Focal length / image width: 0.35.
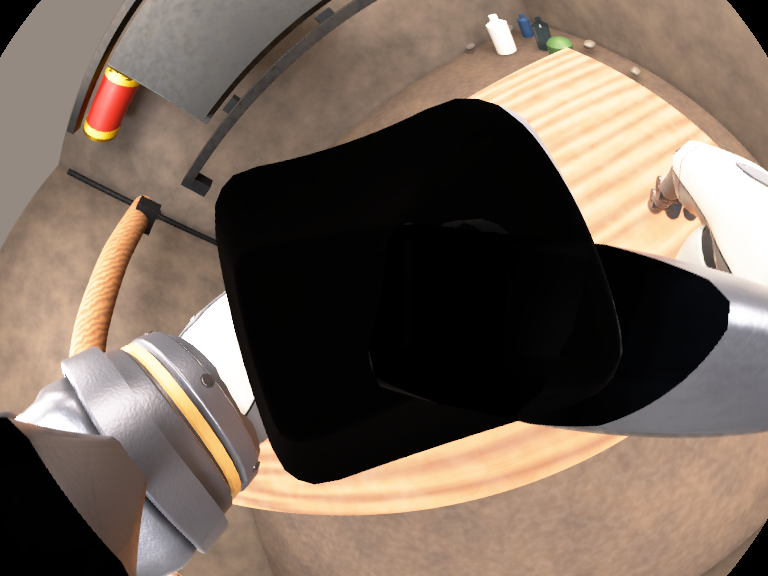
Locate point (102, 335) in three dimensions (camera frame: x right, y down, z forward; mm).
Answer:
(-1504, 254, 861)

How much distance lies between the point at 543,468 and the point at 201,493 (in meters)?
0.42

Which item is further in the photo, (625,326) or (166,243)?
(166,243)

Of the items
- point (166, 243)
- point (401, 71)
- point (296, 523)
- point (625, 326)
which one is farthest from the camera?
point (166, 243)

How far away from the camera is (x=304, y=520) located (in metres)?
1.33

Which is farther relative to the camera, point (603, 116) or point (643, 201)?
point (603, 116)

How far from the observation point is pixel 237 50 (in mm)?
969

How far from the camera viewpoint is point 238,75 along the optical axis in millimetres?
1108

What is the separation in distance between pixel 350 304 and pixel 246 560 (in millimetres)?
2860

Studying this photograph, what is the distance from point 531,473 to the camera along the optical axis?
0.29 meters

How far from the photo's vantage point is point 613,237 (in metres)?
0.32

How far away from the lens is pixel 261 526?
151.7 centimetres

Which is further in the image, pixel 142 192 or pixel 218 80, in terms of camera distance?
pixel 142 192

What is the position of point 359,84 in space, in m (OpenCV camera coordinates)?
(-0.230, -1.909, 2.028)

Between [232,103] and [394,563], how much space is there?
110.17 inches

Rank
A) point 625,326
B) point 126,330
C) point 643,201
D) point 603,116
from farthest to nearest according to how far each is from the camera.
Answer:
point 126,330, point 603,116, point 643,201, point 625,326

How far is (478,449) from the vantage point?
34.5 centimetres

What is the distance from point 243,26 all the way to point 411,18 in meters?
1.53

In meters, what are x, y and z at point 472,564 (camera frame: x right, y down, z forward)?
(0.427, 1.333, 0.757)

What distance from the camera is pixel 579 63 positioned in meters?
0.40

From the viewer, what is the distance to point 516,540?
72.1cm

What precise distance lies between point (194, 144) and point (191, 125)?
0.701 ft

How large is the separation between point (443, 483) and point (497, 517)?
3.084ft
